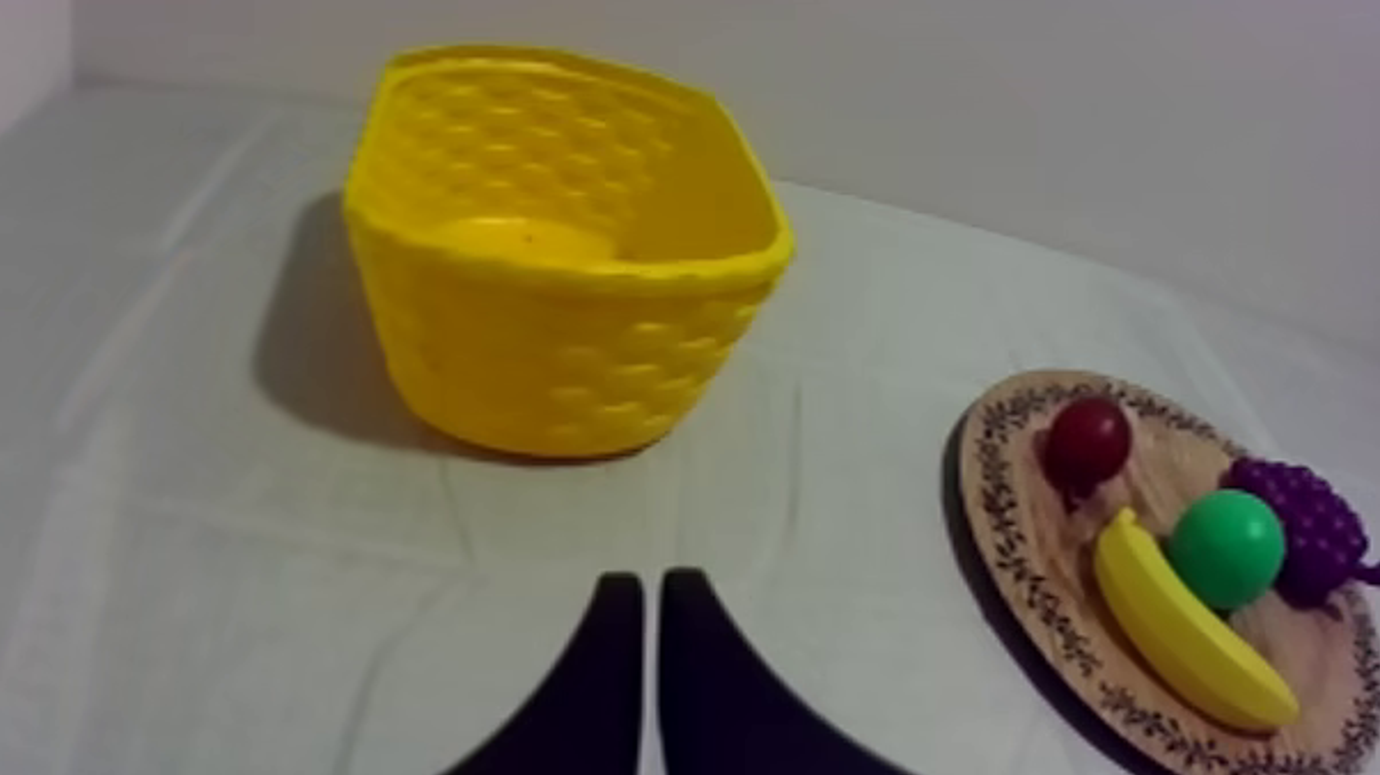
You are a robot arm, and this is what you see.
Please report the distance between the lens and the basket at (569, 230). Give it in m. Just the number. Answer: 0.544
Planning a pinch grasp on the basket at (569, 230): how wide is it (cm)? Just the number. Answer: 17.0
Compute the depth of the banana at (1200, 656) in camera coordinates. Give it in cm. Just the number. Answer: 34.6
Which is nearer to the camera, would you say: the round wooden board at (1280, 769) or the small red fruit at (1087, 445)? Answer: round wooden board
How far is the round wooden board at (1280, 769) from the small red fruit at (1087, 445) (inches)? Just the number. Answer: 8.3
